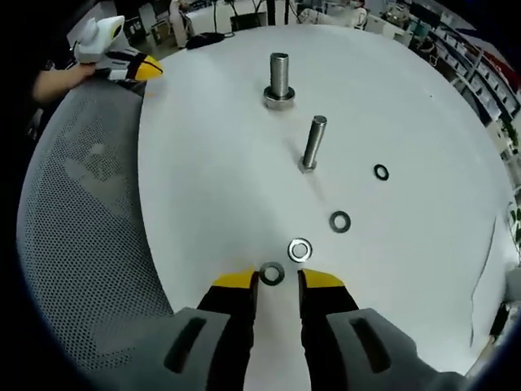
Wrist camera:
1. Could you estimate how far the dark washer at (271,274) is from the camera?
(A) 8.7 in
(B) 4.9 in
B
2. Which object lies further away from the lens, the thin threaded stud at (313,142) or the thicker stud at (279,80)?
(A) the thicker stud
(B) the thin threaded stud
A
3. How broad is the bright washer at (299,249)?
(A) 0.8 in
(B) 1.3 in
A
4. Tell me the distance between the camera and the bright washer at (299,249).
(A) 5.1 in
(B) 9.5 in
A
